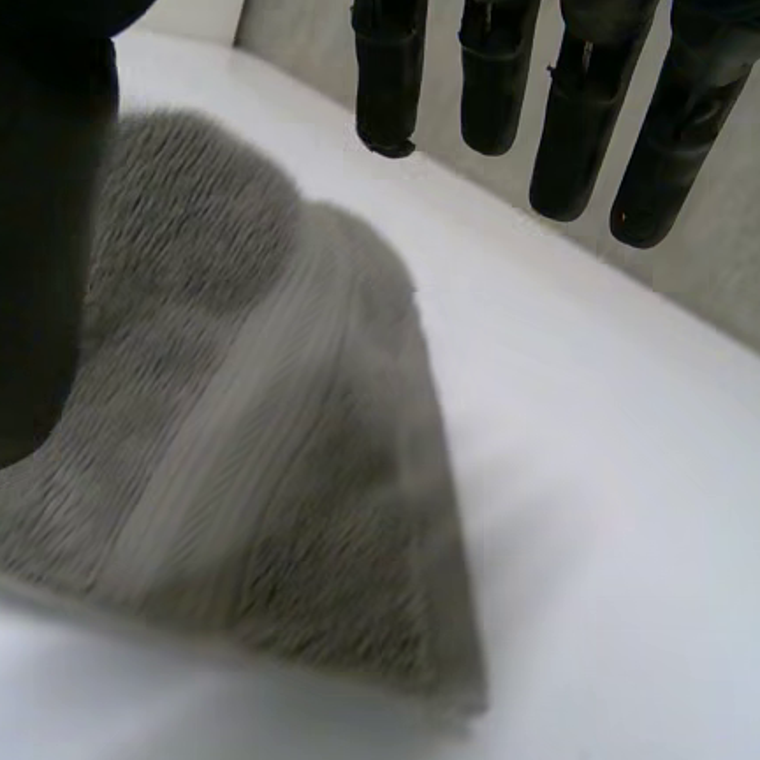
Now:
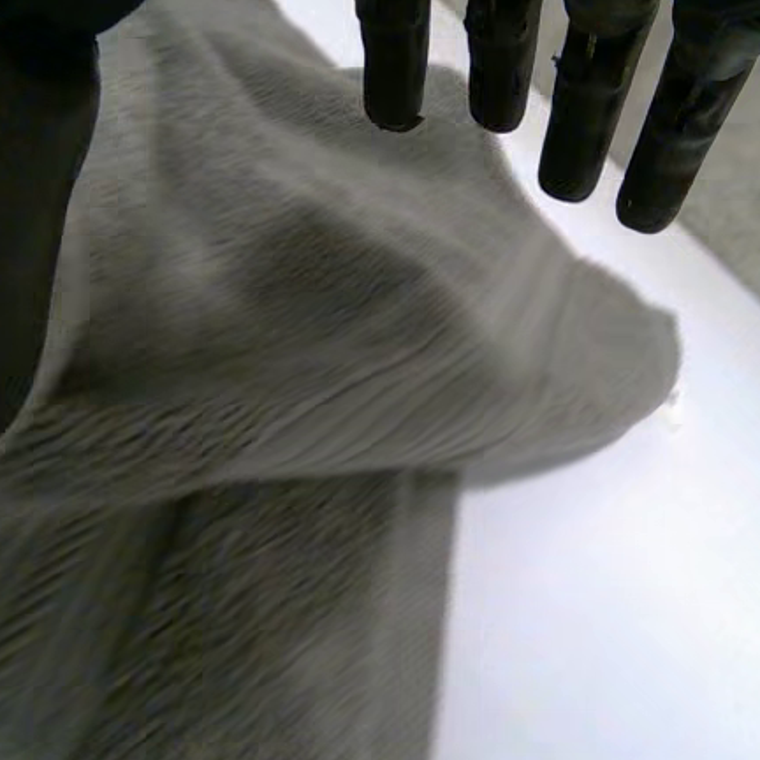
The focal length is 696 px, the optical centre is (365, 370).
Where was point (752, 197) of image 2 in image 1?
out of view
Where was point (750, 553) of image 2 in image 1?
out of view
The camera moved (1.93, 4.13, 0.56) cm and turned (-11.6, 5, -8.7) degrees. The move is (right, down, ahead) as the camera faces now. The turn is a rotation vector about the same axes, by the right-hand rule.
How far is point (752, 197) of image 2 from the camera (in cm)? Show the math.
Match in image 1: out of view, so can't triangulate
Depth ≈ 58.3 cm
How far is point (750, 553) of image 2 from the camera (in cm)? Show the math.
Match in image 1: out of view, so can't triangulate
Depth ≈ 31.0 cm
